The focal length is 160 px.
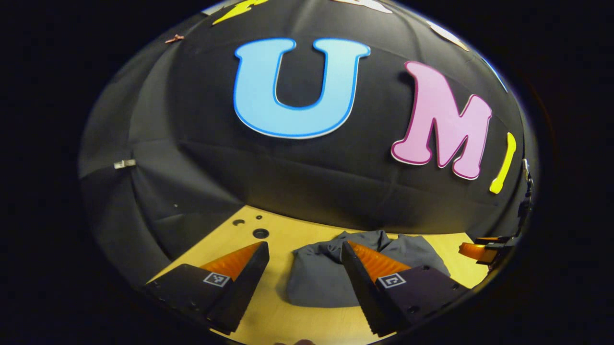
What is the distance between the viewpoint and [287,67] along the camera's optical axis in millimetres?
264

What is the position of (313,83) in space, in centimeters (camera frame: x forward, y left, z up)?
(27.4, -1.4, 22.7)

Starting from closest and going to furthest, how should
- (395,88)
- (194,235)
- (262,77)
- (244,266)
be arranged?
1. (244,266)
2. (395,88)
3. (262,77)
4. (194,235)

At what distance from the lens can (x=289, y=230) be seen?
46.2 cm

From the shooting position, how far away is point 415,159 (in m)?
0.30

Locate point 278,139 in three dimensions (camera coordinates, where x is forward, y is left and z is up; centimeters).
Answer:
(35.4, 6.8, 10.1)

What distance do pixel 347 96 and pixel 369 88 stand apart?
56mm

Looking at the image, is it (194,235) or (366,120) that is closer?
(366,120)

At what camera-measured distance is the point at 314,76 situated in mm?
266

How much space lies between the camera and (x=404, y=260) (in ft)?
1.07

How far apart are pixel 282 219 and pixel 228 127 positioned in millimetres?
379

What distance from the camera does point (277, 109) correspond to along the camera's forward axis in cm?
31.2

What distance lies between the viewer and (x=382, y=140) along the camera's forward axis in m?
0.30

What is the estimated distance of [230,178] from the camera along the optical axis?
0.47 m

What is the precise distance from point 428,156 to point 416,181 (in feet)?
0.27

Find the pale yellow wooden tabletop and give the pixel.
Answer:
(288, 323)

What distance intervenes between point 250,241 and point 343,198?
310 mm

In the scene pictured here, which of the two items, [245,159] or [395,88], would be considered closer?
[395,88]

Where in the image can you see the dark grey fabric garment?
[321,280]
